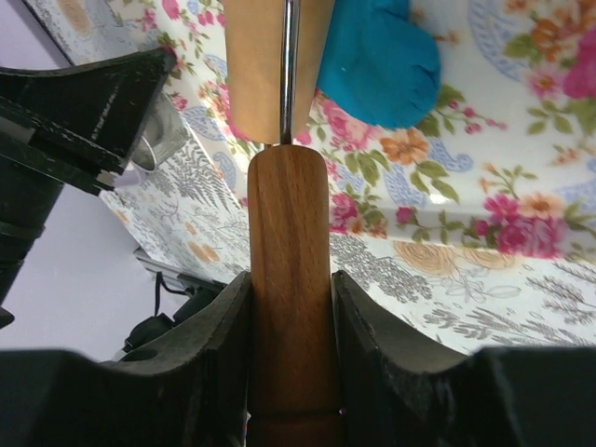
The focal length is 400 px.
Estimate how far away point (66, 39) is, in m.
0.36
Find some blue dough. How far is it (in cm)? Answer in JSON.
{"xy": [380, 60], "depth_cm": 16.1}
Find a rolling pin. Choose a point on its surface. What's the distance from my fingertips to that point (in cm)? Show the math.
Where the fingertips would meet: at (295, 277), depth ≈ 14.9 cm
Rolling pin: at (295, 384), depth ≈ 10.8 cm
Ahead = object depth − fingertip depth = 10.8 − 14.9 = -4.1 cm
Right of the fingertips ≈ 0.0 cm
Down from the fingertips ≈ 2.4 cm
Straight-line distance = √(ahead² + right² + down²) = √((-4.1)² + 0.0² + 2.4²) = 4.8 cm
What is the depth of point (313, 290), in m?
0.12
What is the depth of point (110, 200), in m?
0.66
